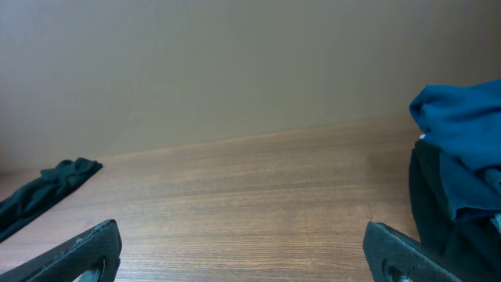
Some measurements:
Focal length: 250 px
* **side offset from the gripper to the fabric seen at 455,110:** 23.4 cm to the right
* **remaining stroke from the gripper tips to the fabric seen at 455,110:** 20.4 cm
